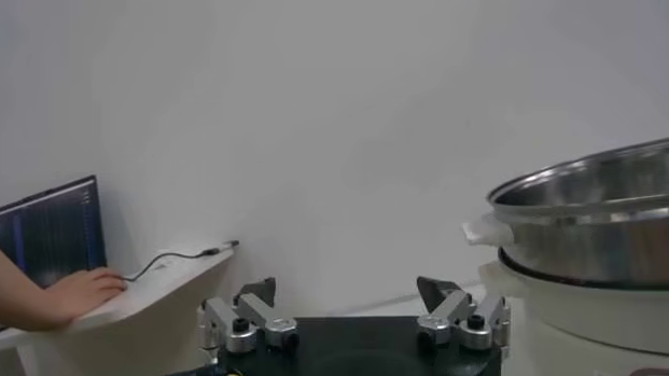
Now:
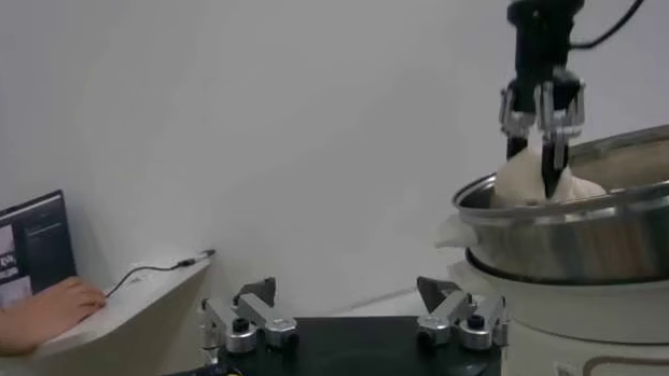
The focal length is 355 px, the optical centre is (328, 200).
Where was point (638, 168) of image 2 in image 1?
out of view
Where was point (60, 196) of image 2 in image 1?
[94, 181]
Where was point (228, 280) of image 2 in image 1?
[252, 270]
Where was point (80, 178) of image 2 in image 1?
[113, 164]
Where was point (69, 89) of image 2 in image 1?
[107, 78]
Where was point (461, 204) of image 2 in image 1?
[497, 201]
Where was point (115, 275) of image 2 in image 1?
[142, 260]
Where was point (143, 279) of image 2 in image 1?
[168, 265]
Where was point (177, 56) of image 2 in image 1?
[210, 47]
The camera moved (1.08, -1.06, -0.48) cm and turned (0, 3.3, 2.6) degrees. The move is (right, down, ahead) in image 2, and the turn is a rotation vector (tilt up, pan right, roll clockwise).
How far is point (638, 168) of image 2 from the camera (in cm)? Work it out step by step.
Match in image 1: out of view, so can't triangulate
Depth by eye ~ 43.8 cm
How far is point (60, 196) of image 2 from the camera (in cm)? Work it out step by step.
Match in image 1: (94, 181)
Lens distortion: small
Corrected for the turn = (94, 181) rotated by (0, -3.3, -2.6) degrees = (63, 192)
Disparity in y = 192 - 196 = -4 px, too small to triangulate
Depth by eye ~ 82.9 cm
